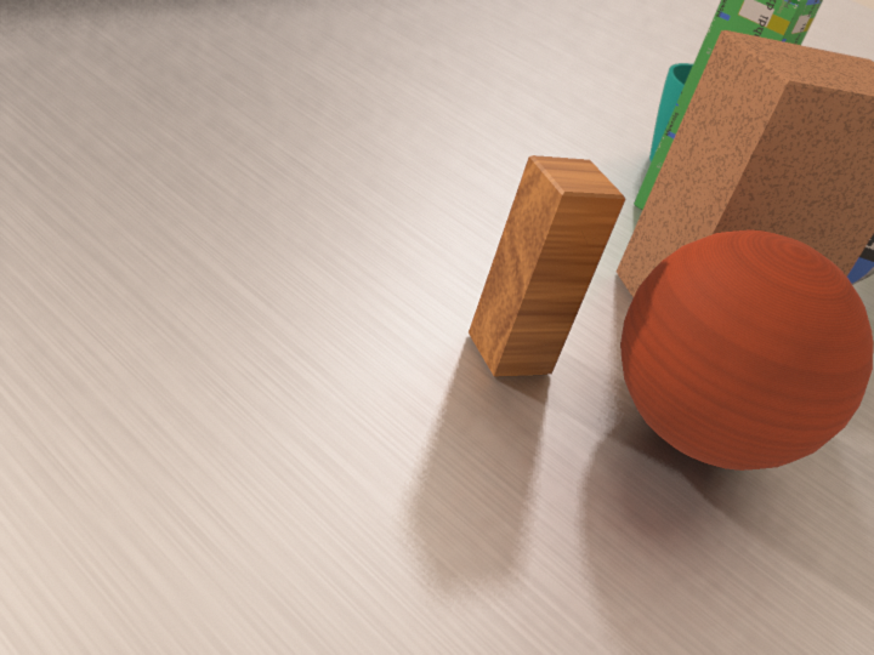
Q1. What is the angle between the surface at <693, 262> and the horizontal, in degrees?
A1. 50°

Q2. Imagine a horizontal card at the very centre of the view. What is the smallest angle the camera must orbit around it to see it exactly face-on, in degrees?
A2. 56°

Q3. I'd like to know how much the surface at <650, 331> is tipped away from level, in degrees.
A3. 79°

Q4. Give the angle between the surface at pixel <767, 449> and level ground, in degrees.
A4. 77°

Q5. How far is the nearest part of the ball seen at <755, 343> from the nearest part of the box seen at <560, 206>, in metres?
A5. 0.013 meters

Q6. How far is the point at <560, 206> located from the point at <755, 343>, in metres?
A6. 0.060 meters

